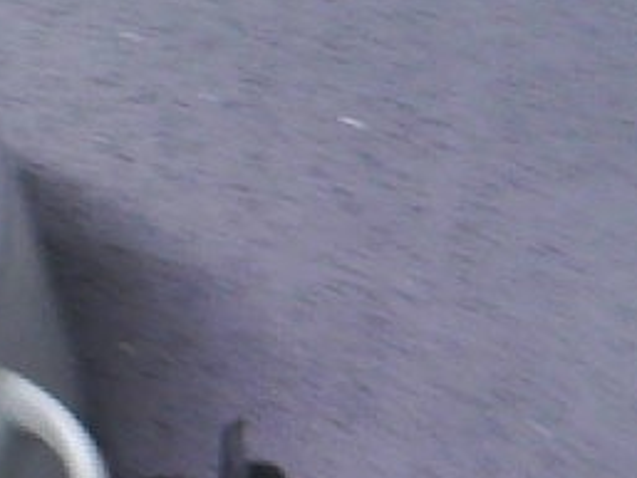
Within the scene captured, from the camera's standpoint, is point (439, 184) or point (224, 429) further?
point (439, 184)

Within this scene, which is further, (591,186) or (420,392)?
(591,186)

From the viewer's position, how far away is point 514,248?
1.379ft

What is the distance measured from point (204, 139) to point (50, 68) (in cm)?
7.0

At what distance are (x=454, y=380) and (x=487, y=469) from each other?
0.101ft

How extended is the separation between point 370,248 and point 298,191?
0.112 feet

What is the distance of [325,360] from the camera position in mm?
391

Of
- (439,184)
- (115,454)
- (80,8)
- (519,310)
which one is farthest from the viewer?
(80,8)

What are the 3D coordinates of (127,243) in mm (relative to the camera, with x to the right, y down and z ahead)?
(-65, 2, 414)

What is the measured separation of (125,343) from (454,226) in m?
0.120

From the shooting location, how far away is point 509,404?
385 millimetres

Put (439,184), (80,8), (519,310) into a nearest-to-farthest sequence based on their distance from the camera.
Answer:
(519,310) → (439,184) → (80,8)

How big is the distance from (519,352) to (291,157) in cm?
10.8

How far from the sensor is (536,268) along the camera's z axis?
41.6 cm

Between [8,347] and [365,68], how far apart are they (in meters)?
0.255

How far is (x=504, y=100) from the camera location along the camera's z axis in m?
0.461

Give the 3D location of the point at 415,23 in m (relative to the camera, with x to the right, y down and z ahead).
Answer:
(0.037, -0.084, 0.484)

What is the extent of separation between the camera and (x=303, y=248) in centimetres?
41.6

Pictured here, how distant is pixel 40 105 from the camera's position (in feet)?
1.476

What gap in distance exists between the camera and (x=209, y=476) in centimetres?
36.4

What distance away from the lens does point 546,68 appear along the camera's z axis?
0.472 m

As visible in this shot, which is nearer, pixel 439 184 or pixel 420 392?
pixel 420 392

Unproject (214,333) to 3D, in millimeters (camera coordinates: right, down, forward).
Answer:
(-34, 31, 395)
